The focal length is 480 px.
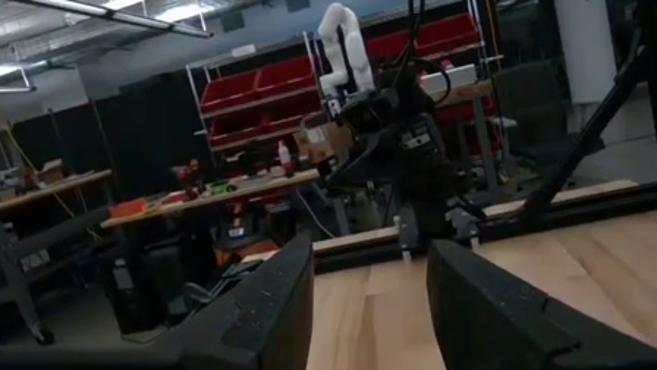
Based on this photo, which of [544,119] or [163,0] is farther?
[163,0]

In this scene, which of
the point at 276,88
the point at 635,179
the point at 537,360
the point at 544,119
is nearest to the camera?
the point at 537,360

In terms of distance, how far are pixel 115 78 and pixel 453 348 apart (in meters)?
5.682

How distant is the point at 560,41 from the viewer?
4.615 m

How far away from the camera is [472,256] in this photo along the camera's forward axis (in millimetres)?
94

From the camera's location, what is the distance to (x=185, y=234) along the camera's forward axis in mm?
3120

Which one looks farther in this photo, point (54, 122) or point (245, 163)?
point (54, 122)

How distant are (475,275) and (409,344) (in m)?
0.482

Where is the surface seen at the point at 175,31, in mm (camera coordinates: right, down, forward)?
(-1651, -1652, 5101)

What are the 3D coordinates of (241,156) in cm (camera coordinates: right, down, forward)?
(-66.1, -21.8, 361.3)

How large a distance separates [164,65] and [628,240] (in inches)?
203.32

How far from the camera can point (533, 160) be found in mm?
3342

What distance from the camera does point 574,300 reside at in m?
0.535

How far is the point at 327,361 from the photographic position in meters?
0.542

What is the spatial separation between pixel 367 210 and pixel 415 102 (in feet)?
9.179

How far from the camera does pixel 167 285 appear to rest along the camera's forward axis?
3012 mm

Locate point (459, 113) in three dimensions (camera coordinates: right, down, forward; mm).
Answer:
(878, -477, 3162)

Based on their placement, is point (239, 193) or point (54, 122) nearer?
point (239, 193)

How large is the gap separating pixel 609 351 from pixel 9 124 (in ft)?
19.022

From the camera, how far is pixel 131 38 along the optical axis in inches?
202.38

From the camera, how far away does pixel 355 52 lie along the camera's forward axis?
2701mm

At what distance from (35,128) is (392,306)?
5.036 metres

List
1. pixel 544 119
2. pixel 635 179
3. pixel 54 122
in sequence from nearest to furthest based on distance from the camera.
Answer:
pixel 635 179
pixel 544 119
pixel 54 122
